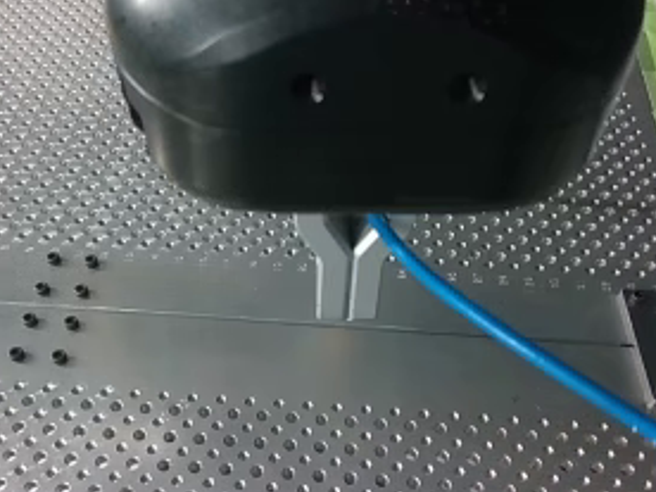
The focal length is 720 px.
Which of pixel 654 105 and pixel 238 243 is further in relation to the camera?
pixel 654 105

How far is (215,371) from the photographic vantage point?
0.506 meters

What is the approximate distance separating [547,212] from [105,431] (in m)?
0.403

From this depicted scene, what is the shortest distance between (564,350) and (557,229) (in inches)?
4.90

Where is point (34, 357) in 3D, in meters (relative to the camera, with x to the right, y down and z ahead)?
(-0.209, 0.080, 0.505)

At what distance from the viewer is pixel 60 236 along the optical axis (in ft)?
1.914

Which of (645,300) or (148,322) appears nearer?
(148,322)

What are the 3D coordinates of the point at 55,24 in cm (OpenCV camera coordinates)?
(-29.8, -24.2, 78.9)

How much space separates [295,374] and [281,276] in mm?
91

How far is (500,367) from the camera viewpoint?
0.523m

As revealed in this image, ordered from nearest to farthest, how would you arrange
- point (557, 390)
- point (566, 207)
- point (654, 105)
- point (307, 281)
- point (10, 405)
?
point (10, 405)
point (557, 390)
point (307, 281)
point (566, 207)
point (654, 105)

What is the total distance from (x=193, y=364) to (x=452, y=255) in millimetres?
229

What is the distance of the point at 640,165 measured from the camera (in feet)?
2.236

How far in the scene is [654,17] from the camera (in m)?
0.859

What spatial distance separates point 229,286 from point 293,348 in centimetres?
7.6

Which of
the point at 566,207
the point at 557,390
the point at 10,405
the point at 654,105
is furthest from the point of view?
the point at 654,105

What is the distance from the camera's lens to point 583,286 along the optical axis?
1.903 feet

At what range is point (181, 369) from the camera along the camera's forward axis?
1.658ft

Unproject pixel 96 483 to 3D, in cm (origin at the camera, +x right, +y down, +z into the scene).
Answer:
(-14.6, 14.9, 44.6)

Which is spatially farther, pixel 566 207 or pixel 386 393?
pixel 566 207

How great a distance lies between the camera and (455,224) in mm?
618

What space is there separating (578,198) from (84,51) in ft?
1.695

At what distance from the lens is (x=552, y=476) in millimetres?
471
